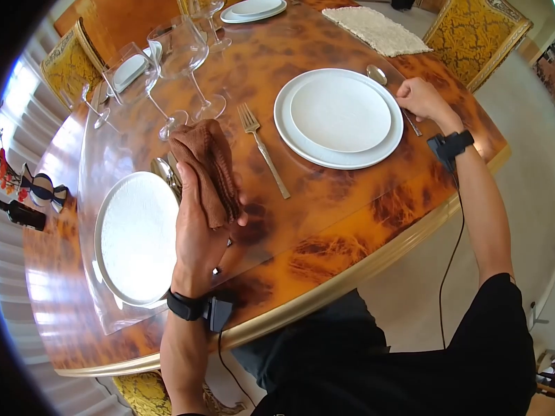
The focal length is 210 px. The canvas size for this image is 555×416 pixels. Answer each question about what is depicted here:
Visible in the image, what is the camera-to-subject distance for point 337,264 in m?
0.29

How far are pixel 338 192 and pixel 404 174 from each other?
0.13 m

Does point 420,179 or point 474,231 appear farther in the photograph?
point 420,179

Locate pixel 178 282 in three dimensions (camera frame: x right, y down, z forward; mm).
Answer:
(-125, 90, 231)

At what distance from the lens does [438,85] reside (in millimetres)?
357

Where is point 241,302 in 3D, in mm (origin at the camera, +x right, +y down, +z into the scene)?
(-57, 139, 293)

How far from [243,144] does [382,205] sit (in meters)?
0.26

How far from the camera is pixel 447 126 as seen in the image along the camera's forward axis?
229mm

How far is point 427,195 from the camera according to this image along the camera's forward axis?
299 mm

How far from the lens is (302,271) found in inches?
11.81

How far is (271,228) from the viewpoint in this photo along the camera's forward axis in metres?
0.32

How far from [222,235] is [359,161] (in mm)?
229

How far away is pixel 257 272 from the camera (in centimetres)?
30.5

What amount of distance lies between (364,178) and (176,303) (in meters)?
0.33

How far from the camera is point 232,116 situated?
1.253 ft

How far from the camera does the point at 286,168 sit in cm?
34.2

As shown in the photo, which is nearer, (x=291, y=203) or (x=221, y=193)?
(x=221, y=193)

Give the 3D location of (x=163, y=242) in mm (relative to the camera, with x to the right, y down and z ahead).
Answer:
(-189, 55, 311)

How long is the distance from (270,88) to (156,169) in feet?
0.89

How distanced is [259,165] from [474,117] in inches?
21.27

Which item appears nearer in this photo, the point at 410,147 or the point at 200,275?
the point at 200,275
